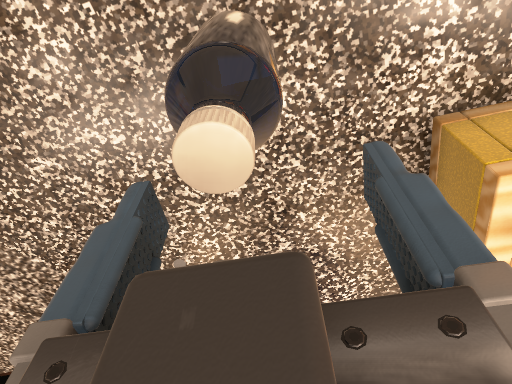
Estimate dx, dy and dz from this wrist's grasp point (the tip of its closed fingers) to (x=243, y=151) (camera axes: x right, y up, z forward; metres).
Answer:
(-0.006, 0.014, -0.022)

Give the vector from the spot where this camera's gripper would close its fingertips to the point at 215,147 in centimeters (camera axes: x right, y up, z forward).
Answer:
(-1.7, 1.6, -2.4)

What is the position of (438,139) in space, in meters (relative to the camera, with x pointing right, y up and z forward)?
(0.169, 0.048, 0.315)

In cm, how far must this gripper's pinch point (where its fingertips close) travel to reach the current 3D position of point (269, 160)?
18.9

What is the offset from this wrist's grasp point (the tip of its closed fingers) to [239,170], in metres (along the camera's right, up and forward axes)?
(-0.008, 0.007, -0.017)

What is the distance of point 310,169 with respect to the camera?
1.152 feet

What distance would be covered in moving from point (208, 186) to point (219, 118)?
0.03 meters

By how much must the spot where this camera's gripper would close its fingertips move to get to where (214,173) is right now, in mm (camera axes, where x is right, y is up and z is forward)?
(-19, 6, -17)

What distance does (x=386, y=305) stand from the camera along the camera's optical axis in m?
0.07

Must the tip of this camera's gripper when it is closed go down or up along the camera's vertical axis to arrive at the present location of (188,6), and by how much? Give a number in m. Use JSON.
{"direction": "up", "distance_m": 0.142}

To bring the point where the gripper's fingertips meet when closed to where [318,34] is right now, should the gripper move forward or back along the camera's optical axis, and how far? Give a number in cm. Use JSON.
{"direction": "forward", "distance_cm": 11.9}

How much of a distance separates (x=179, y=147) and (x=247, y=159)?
2.7 centimetres

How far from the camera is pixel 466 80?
0.30m

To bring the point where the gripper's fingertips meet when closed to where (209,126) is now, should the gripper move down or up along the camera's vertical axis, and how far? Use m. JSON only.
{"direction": "up", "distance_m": 0.023}

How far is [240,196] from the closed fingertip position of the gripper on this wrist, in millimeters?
213

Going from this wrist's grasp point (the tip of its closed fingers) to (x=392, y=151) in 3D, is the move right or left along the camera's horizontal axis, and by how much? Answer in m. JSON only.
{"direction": "right", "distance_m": 0.053}

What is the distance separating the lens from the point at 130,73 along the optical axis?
0.29m

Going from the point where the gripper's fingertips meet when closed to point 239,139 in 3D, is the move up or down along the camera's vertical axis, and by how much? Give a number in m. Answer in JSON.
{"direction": "up", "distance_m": 0.019}

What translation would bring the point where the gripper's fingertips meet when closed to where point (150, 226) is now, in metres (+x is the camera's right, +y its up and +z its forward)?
(-0.047, -0.017, -0.011)
